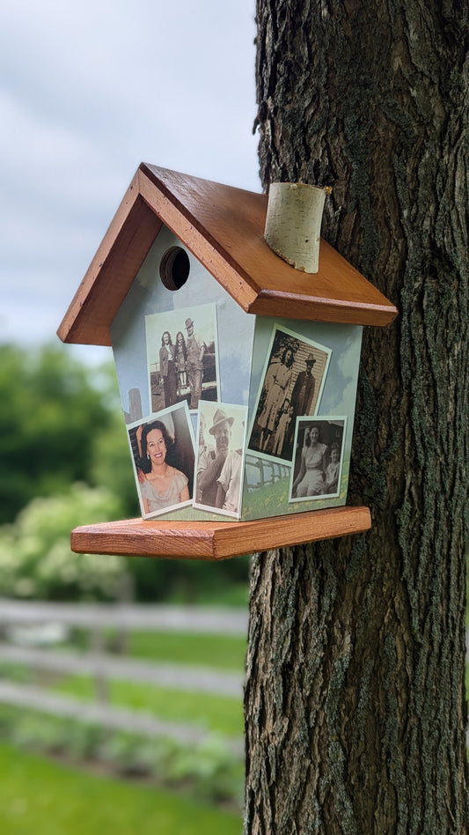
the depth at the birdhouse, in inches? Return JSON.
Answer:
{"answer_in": 32.5}
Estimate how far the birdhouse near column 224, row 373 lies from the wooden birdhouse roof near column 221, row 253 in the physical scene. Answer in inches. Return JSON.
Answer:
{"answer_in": 3.3}
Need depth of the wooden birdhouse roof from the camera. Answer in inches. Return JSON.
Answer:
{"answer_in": 31.3}
